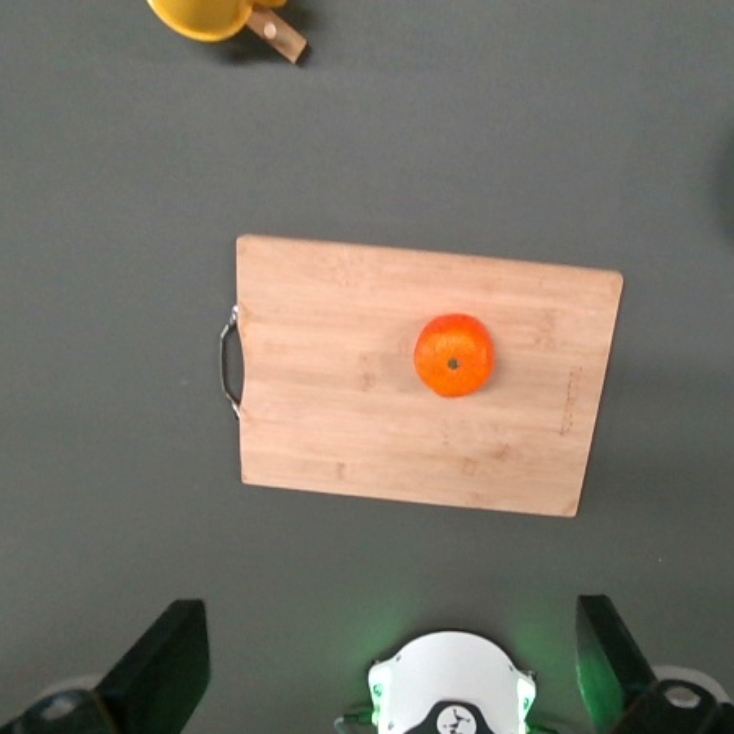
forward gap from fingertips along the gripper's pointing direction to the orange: 34.5 cm
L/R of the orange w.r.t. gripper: Right
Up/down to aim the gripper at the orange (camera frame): Up
